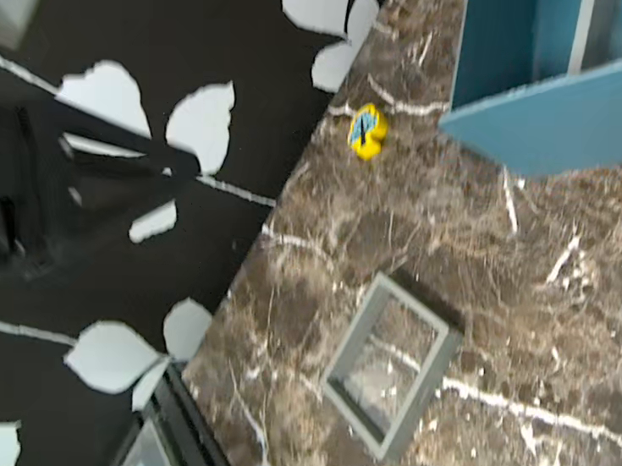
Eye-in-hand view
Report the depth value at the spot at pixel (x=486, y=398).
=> Roughly 41.7 centimeters.
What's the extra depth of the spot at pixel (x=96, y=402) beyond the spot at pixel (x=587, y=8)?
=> It's 55.3 centimeters deeper.
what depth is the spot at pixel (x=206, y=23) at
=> 69.6 centimeters, roughly.
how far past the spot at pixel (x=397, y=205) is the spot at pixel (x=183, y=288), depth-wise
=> Depth difference is 21.1 centimeters.
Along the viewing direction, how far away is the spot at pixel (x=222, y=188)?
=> The spot at pixel (x=222, y=188) sits about 76.1 centimeters away.
